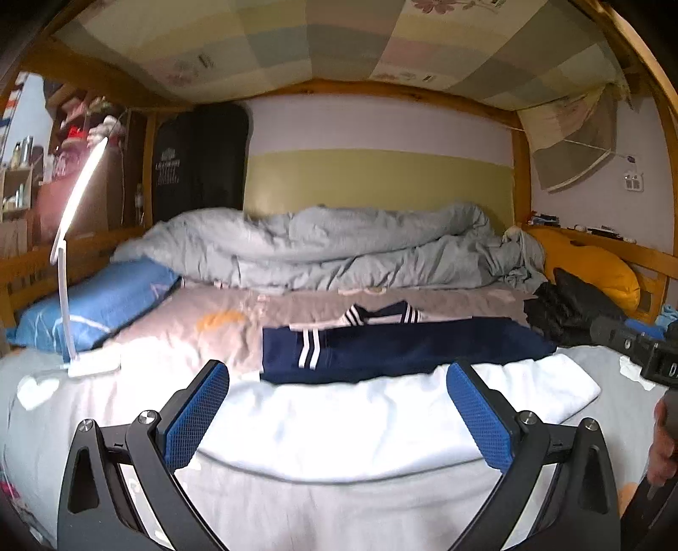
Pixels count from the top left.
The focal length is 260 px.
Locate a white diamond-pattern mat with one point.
There isn't a white diamond-pattern mat in this view.
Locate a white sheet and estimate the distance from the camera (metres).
(339,420), 0.285 m
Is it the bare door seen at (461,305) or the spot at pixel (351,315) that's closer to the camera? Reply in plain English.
This photo doesn't show any bare door.
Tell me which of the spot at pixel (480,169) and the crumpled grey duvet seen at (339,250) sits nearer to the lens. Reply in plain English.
I'd say the crumpled grey duvet seen at (339,250).
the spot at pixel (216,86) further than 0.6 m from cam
yes
